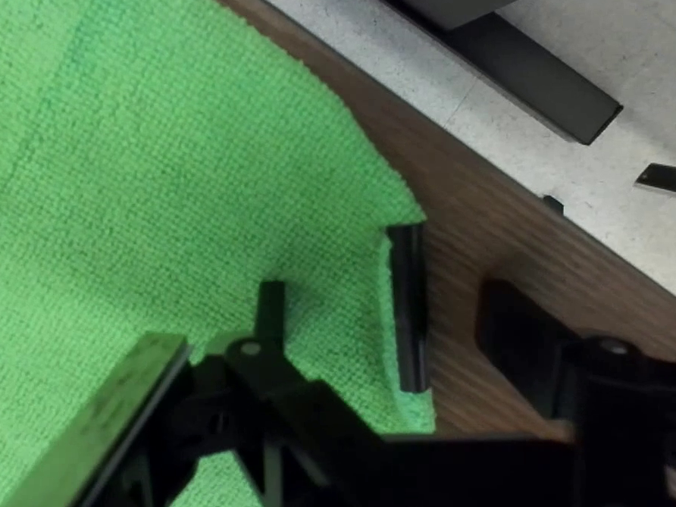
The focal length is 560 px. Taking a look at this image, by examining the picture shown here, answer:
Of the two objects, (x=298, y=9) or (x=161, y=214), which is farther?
(x=298, y=9)

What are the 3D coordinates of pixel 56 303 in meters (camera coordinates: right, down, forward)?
(-0.086, 0.015, 0.164)

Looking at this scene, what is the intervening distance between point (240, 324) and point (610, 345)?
0.098 m

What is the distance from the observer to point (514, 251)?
16.9 centimetres

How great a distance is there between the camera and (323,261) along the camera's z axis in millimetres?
164

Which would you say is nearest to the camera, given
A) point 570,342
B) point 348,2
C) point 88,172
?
point 570,342

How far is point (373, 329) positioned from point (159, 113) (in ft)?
0.290

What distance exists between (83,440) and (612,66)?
3.212 feet

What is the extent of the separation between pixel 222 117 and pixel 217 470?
0.112 m

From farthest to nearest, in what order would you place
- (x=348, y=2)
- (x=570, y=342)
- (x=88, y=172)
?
(x=348, y=2) > (x=88, y=172) > (x=570, y=342)

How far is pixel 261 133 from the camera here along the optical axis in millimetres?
155

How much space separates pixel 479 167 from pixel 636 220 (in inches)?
35.88

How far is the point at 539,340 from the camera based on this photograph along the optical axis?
0.139 metres

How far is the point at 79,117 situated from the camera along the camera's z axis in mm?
152

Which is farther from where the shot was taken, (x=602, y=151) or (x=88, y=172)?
(x=602, y=151)

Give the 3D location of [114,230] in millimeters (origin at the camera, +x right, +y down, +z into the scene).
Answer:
(-66, -7, 160)

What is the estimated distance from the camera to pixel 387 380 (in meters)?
0.173

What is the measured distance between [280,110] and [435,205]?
5.2cm

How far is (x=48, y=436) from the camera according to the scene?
0.175m

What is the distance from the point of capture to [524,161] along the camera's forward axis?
0.925 metres

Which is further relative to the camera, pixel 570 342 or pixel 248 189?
pixel 248 189

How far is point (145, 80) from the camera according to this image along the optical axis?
5.90 inches

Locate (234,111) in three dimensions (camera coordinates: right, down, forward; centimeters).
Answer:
(-2.9, -4.0, 15.3)
